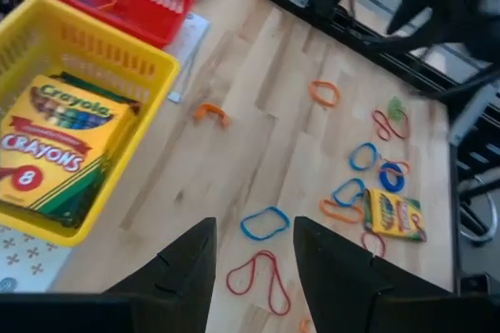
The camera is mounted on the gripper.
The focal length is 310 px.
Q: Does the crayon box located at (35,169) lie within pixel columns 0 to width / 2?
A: yes
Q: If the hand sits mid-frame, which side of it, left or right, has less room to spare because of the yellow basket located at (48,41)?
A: left
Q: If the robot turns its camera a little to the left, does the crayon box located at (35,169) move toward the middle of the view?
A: yes
